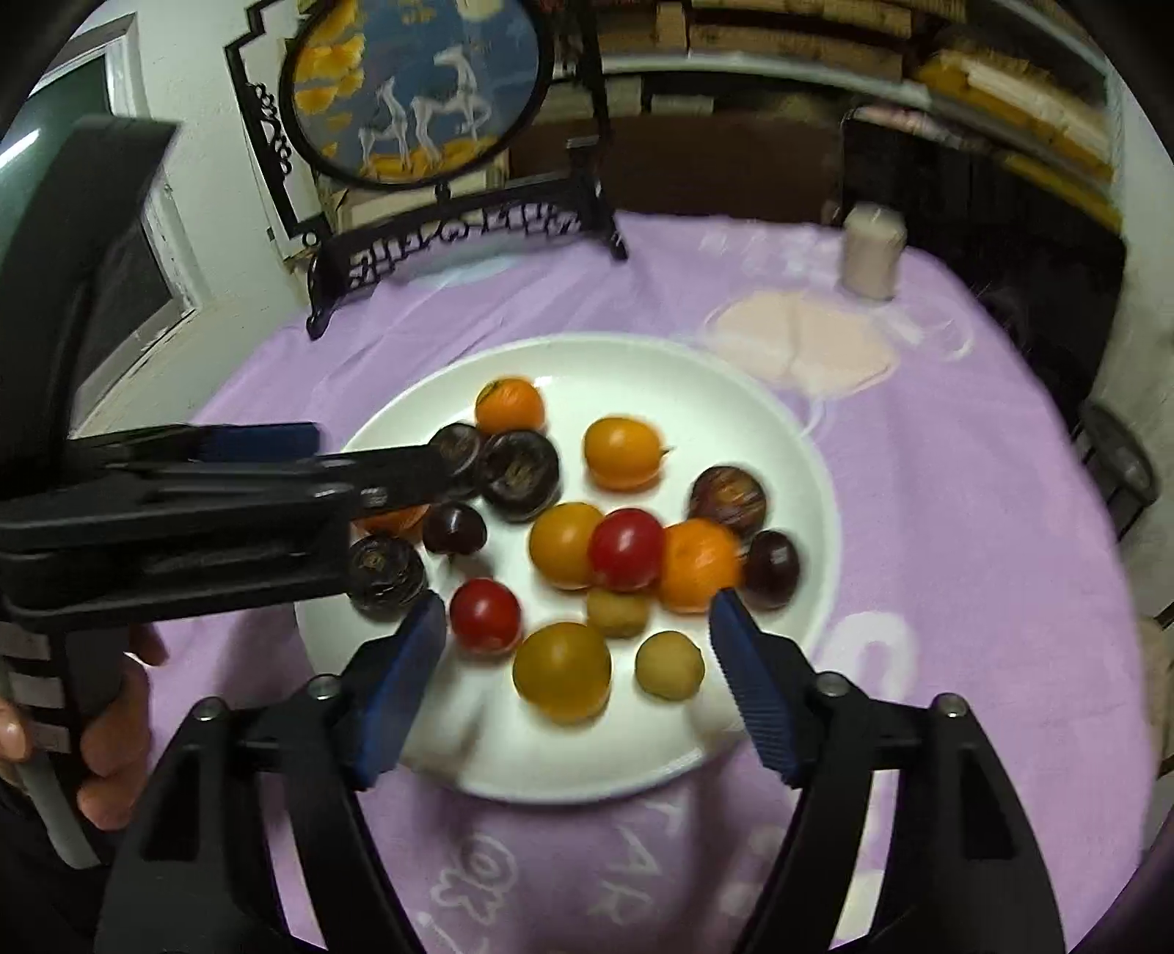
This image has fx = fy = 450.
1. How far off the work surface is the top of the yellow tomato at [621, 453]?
3.8 centimetres.
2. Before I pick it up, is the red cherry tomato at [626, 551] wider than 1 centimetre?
Yes.
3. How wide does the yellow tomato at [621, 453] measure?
3.9 centimetres.
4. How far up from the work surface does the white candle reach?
8.4 centimetres.
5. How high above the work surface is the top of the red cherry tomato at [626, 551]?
5.2 centimetres.
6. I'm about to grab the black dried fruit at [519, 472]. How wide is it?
4.0 centimetres.
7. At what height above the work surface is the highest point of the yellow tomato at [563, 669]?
4.2 centimetres.
